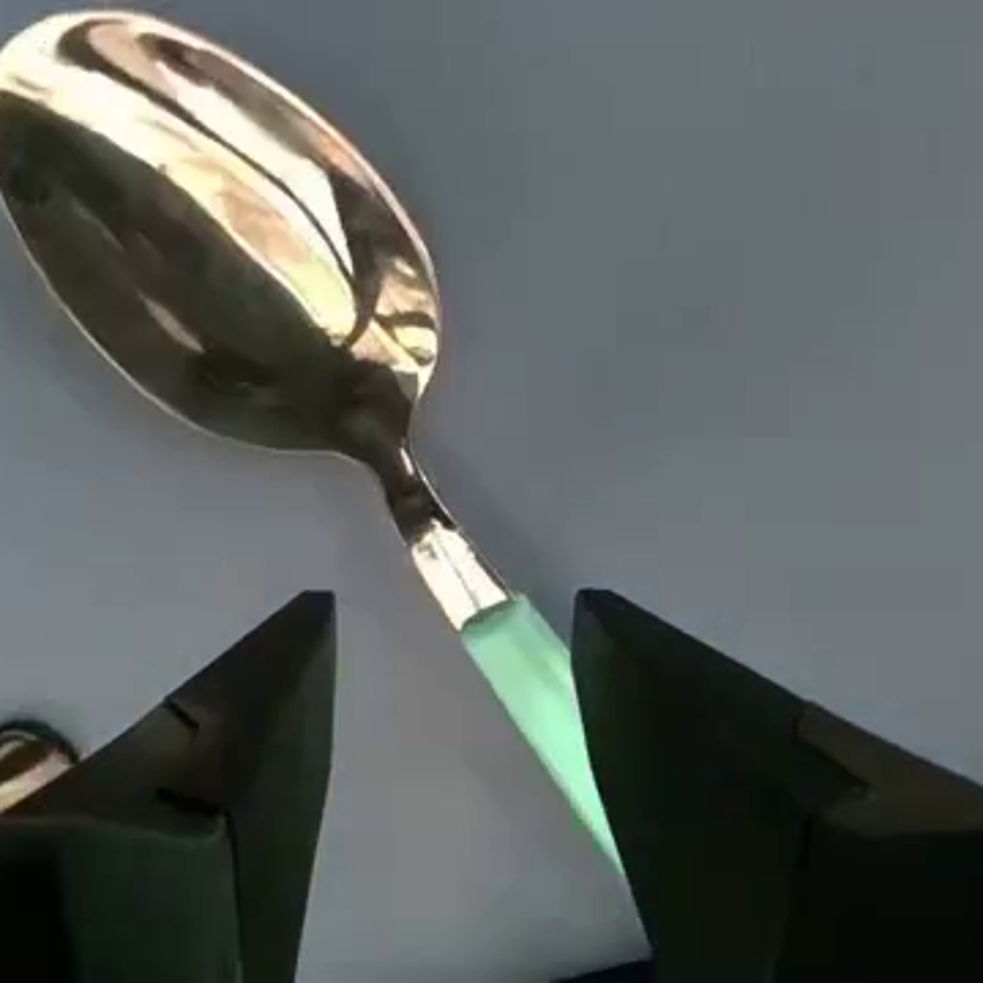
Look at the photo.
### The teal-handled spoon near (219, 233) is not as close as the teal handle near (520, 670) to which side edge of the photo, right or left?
Right

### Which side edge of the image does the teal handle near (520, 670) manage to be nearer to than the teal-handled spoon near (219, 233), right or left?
Right

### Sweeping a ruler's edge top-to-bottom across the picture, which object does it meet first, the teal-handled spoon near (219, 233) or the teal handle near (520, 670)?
The teal-handled spoon

